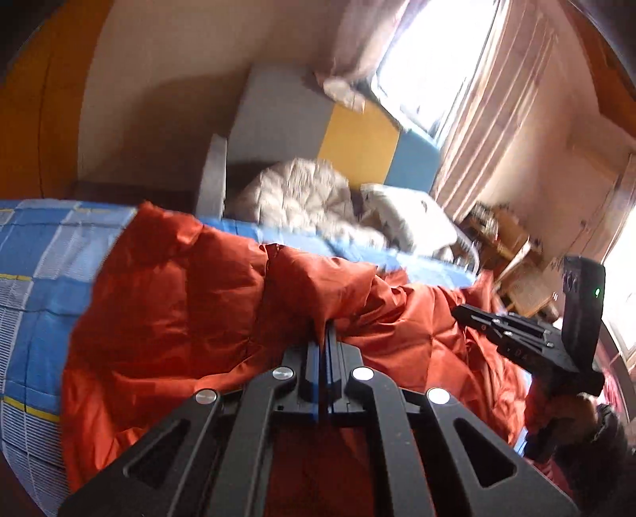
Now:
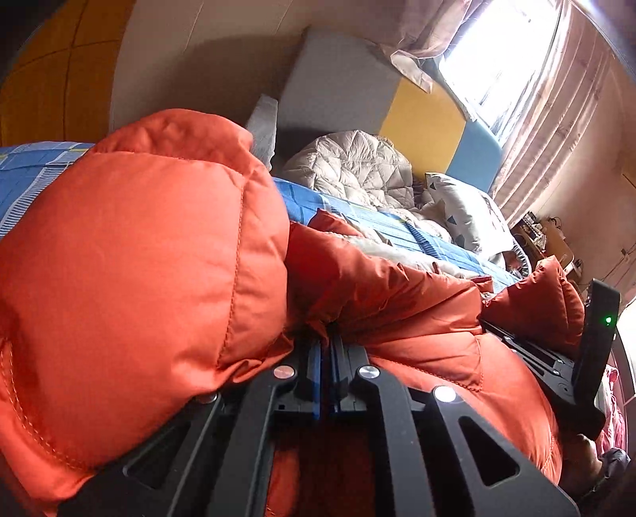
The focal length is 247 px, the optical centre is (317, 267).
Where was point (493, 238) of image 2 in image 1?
[430, 236]
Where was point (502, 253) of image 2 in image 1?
[448, 247]
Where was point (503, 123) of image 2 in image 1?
[440, 125]
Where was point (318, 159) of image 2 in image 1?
[263, 191]
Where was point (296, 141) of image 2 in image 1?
[245, 174]
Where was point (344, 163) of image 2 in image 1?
[285, 191]
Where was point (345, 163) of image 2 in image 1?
[286, 191]
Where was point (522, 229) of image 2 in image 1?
[472, 220]
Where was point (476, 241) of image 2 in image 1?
[410, 242]
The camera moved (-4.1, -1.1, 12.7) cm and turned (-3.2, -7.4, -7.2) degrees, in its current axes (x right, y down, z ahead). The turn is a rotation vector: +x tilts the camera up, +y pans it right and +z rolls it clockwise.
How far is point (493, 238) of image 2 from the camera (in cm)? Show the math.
In image 1: (430, 236)
Lens distortion: too large to triangulate
Depth by eye ≈ 67.6 cm
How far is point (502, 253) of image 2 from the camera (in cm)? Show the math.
In image 1: (448, 247)
Lens distortion: too large to triangulate
Depth by eye ≈ 92.3 cm
